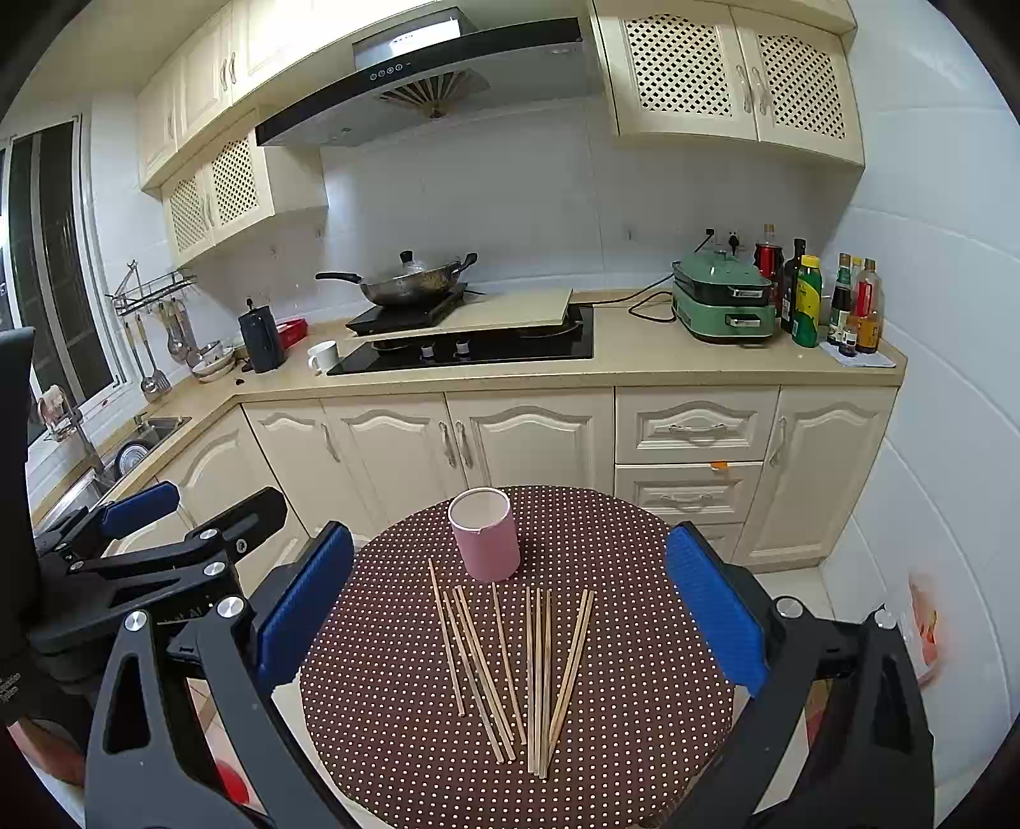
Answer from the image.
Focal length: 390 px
Can you confirm whether the pink cup is wider than 40 millimetres? Yes or no?
Yes

What displacement of the pink cup near [479, 513], in camera-frame left/right, up/down and forward/back, would make it coincide with the rounder wooden chopstick near [430, 559]? (in mm)
Left by 77 millimetres, down by 82 millimetres and forward by 32 millimetres

